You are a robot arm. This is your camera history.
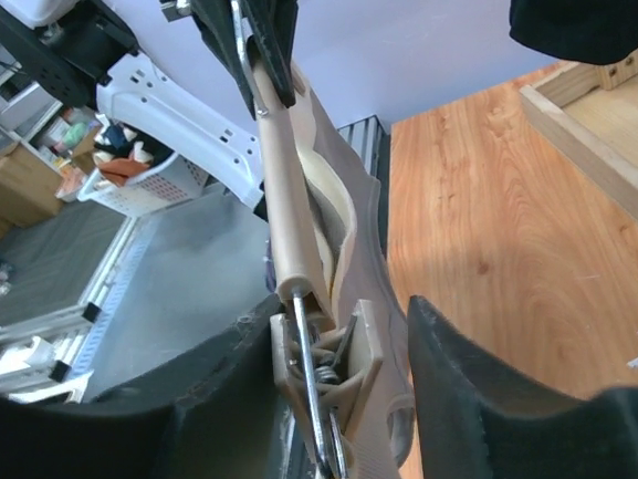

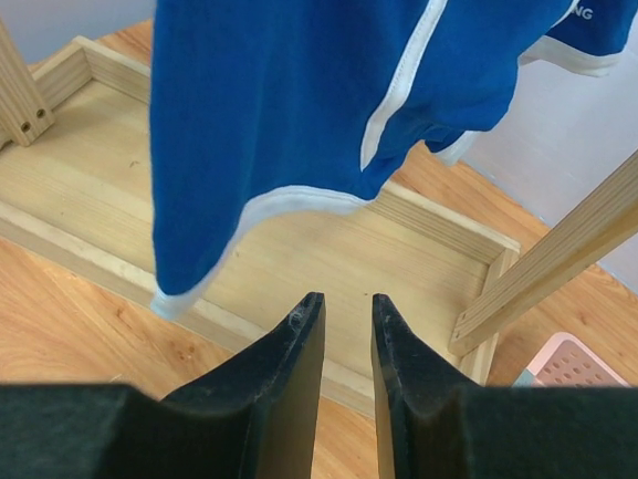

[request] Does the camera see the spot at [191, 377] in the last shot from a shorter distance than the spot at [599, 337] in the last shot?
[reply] yep
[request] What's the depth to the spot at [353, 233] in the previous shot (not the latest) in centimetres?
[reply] It's roughly 19.2 centimetres from the lens.
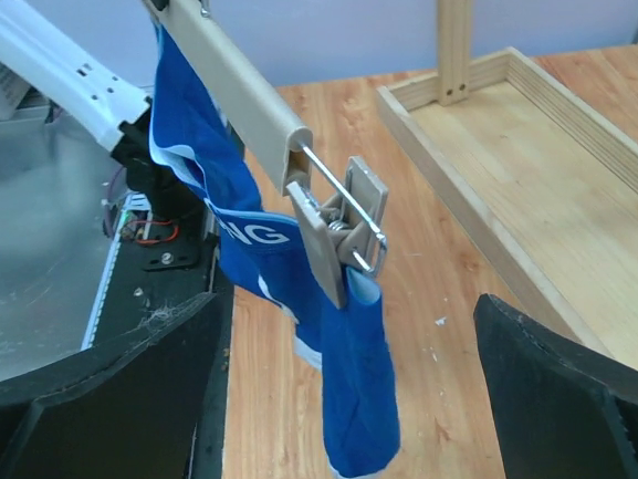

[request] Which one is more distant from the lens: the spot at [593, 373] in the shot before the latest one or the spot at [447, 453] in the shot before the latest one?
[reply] The spot at [593, 373] in the shot before the latest one is more distant.
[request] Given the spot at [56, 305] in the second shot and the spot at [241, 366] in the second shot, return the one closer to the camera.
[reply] The spot at [241, 366] in the second shot is closer.
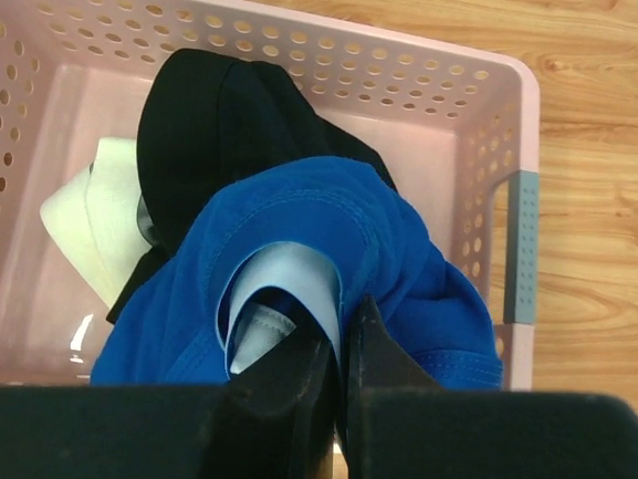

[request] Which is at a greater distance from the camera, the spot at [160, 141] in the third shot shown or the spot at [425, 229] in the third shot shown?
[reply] It would be the spot at [425, 229] in the third shot shown.
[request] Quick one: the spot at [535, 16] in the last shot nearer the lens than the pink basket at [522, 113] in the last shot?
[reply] nope
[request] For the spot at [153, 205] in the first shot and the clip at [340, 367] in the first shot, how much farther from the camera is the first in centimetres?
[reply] 84.0 centimetres more distance.
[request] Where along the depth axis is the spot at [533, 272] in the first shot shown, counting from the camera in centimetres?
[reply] The spot at [533, 272] in the first shot shown sits about 46.0 centimetres away.
